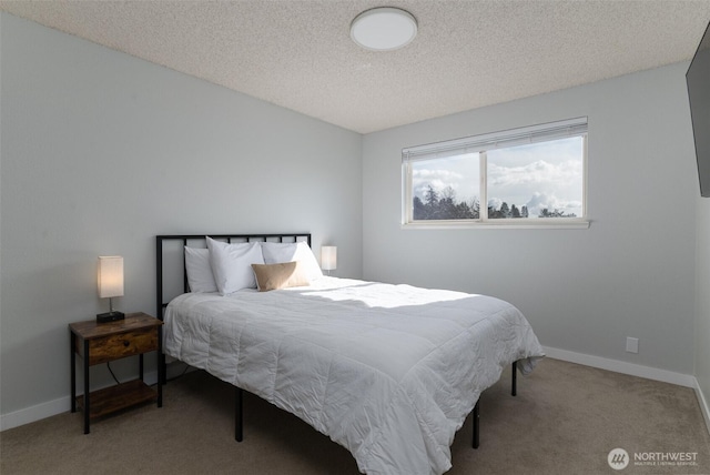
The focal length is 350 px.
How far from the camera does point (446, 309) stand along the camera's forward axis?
2182mm

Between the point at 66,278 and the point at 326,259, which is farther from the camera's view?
the point at 326,259

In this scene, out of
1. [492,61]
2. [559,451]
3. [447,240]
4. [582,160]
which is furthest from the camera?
[447,240]

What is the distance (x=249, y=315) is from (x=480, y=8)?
90.8 inches

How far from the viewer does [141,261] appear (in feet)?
8.97

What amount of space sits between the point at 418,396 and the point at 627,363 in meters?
2.66

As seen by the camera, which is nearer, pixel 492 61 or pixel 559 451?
pixel 559 451

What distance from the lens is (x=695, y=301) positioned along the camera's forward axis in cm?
274

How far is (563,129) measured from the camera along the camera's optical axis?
3318 mm

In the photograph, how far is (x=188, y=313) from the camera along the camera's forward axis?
97.0 inches

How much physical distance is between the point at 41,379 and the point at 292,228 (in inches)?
92.0

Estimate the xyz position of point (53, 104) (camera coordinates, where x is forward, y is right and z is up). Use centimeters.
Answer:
(232, -198, 87)

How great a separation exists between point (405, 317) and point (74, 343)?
7.18 feet

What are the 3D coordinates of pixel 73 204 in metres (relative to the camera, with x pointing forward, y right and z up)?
(2.40, -1.91, 0.22)

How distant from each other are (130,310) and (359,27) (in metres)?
2.60

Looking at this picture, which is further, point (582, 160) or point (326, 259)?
point (326, 259)

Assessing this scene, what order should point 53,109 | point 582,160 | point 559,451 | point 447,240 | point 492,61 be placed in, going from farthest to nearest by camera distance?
point 447,240 → point 582,160 → point 492,61 → point 53,109 → point 559,451

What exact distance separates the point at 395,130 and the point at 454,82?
142 centimetres

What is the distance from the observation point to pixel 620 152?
3.02 m

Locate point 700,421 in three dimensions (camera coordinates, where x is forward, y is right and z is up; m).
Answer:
(2.23, 2.18, -1.16)

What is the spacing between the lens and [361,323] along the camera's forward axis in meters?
1.92

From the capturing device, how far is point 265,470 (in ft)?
5.84

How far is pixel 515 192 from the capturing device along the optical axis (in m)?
3.68
